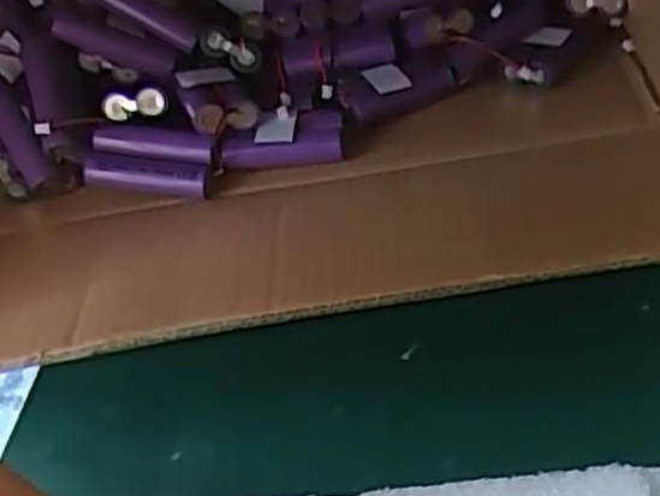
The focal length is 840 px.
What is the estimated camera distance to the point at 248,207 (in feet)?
1.51

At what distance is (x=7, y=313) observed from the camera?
42.9 centimetres

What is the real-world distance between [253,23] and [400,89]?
101mm

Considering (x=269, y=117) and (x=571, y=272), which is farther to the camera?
(x=269, y=117)

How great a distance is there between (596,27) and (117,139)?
28.7 centimetres

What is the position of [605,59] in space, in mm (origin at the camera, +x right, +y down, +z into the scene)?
(160, -110, 474)

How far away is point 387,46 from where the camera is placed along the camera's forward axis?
0.50 m

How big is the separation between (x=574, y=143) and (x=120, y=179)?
0.807 feet

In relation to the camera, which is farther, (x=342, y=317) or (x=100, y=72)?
(x=100, y=72)

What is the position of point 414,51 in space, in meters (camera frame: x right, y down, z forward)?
(0.050, -0.116, 0.496)

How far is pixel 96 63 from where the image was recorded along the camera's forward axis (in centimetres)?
50.4

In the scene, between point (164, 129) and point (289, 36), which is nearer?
point (164, 129)

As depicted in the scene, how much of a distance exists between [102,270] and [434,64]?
0.22 metres

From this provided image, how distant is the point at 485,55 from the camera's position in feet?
1.59

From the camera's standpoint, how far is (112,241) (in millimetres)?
462

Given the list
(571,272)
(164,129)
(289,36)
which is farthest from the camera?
(289,36)

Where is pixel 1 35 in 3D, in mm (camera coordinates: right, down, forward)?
(-180, -119, 503)

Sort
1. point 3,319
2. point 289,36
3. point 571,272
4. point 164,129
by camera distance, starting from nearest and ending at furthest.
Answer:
point 571,272
point 3,319
point 164,129
point 289,36

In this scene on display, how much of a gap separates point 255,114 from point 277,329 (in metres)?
0.14

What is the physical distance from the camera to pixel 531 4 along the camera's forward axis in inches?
19.00

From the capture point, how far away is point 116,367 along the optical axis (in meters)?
0.40

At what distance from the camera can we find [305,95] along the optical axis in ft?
1.60

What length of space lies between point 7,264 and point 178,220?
0.09m
